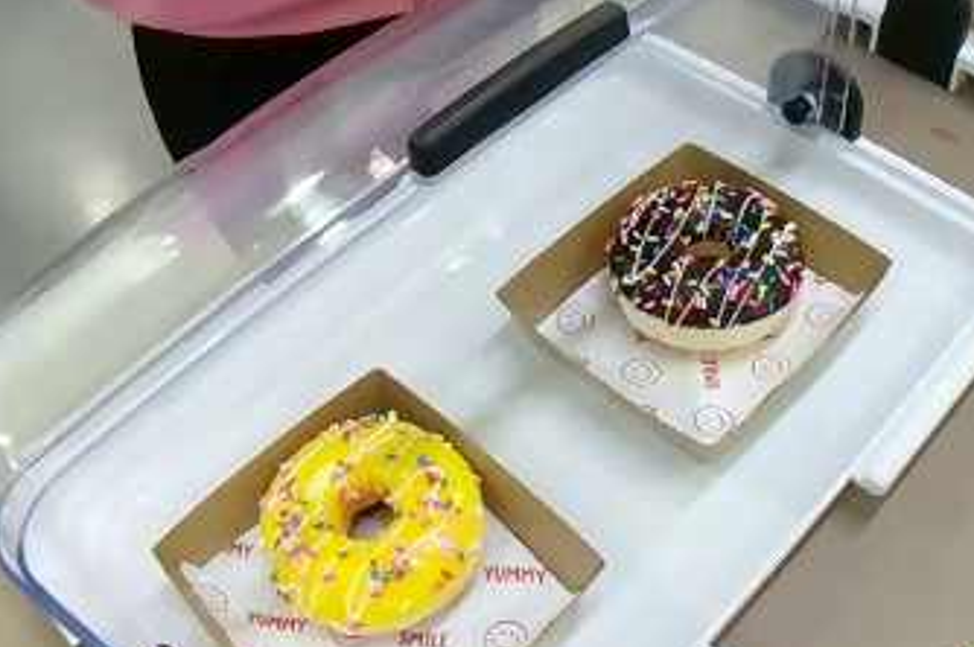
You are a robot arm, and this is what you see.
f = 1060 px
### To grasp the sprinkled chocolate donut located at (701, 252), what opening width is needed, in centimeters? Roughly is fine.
~9 centimetres

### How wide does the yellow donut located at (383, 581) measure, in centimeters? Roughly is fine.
~9 centimetres

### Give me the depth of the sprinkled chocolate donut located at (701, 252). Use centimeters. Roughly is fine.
~49 centimetres

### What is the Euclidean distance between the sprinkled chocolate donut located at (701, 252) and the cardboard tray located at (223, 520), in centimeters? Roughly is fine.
~25 centimetres

